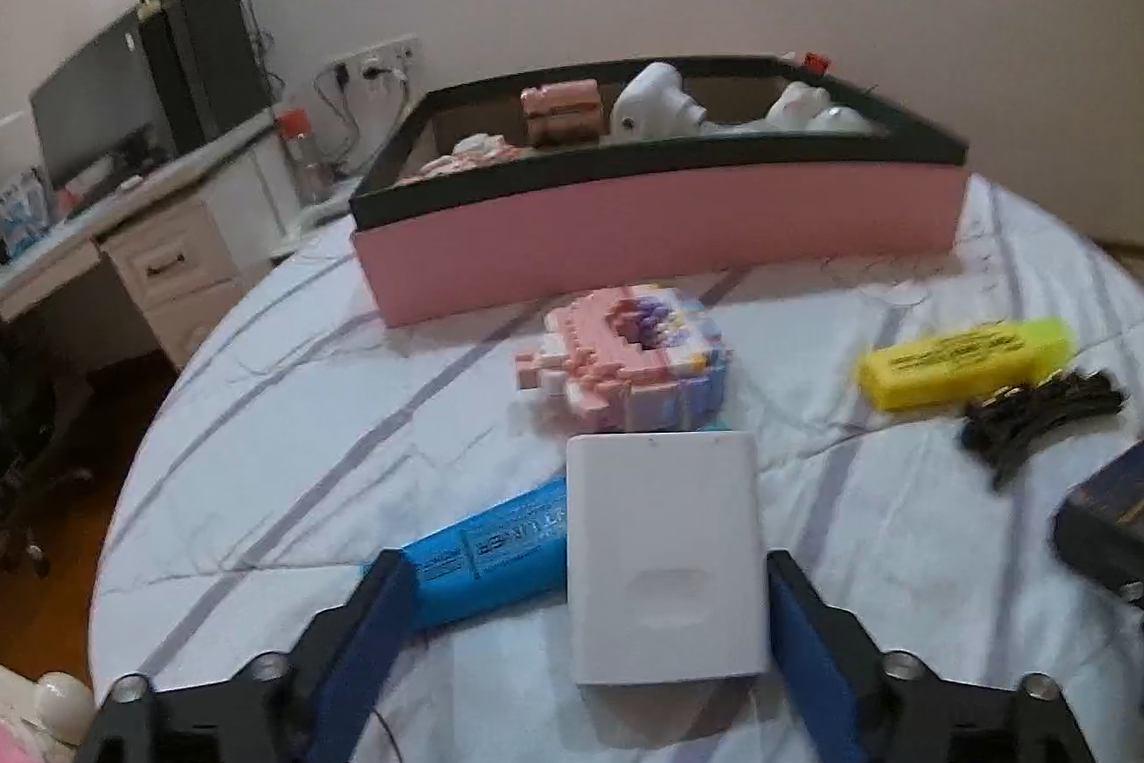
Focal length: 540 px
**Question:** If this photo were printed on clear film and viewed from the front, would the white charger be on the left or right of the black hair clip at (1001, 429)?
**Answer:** Left.

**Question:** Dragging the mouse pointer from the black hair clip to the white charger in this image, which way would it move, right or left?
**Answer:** Left.

